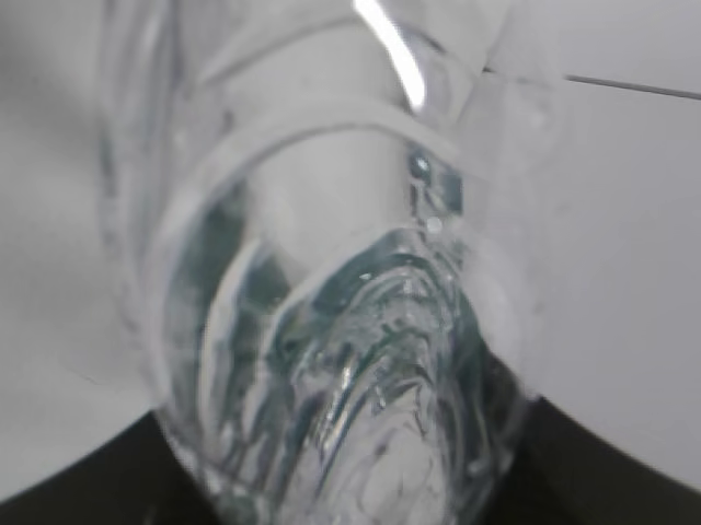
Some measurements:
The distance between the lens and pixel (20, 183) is 21.7 cm.
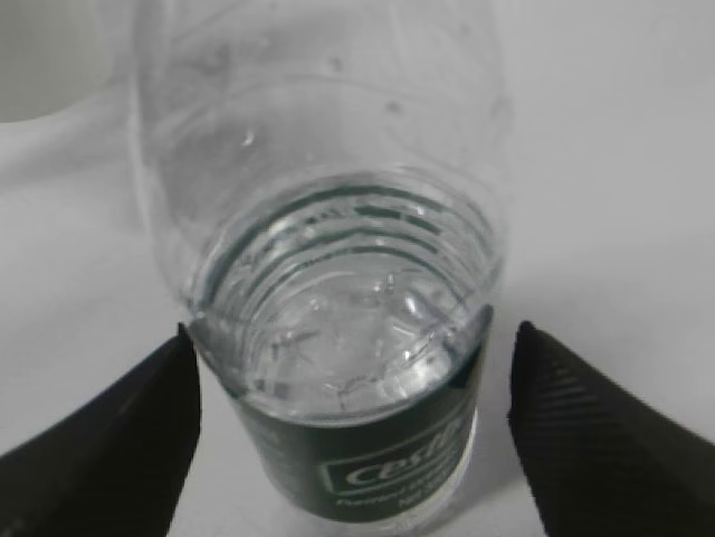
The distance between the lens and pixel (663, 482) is 6.6 cm.
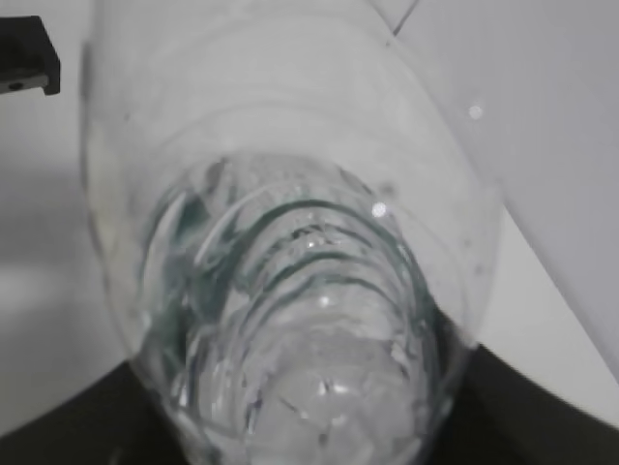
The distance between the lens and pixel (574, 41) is 36.9 cm.
